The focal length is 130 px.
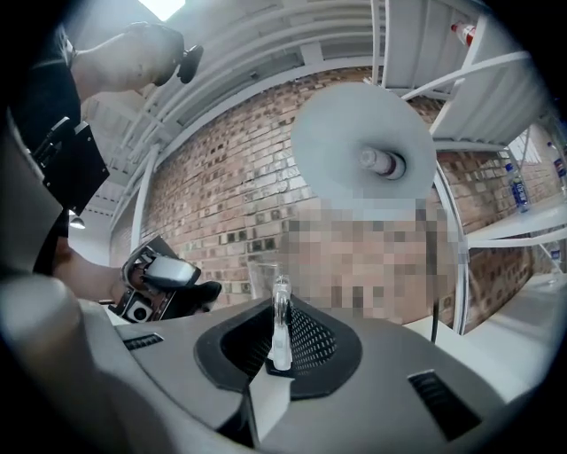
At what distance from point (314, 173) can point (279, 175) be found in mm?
500

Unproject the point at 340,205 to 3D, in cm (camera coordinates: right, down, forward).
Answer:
(8.2, -3.1, 18.0)

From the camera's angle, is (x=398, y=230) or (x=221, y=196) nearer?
(x=398, y=230)

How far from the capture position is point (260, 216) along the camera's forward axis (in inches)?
24.81

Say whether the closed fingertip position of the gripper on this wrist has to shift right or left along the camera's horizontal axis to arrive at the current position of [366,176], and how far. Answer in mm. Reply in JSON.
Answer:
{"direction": "right", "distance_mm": 128}

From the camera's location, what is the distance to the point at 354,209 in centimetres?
17.2

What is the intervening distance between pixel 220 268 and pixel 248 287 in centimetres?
20.2

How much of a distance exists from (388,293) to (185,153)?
182.0 centimetres

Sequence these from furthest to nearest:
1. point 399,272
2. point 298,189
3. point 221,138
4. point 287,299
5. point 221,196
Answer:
1. point 221,138
2. point 221,196
3. point 298,189
4. point 399,272
5. point 287,299

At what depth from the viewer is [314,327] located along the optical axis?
69mm

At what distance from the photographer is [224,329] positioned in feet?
0.190

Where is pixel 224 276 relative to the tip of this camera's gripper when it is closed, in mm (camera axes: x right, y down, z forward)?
(-299, 205, 541)

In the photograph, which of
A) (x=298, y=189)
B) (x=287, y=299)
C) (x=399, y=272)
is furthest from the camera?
(x=298, y=189)

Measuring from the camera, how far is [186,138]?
1151mm

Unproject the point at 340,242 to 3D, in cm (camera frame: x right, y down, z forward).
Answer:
(22.1, 5.9, 48.8)

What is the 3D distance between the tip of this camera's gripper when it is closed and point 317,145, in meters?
0.171

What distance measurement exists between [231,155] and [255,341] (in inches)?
37.81

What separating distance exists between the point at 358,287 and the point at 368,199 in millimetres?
412

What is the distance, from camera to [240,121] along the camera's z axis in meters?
0.844

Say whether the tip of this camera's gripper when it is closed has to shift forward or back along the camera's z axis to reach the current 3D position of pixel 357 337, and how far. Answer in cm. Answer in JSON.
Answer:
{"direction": "back", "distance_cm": 6.0}

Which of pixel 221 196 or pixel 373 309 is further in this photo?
pixel 221 196

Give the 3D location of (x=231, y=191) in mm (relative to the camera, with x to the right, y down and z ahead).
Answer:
(-295, -207, 729)

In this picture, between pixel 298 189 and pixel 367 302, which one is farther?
pixel 298 189

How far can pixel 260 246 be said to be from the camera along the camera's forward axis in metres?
0.603

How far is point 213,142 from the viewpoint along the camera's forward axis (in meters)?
0.916

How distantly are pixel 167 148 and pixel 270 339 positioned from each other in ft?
7.716

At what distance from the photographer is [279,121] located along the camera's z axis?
0.708 m
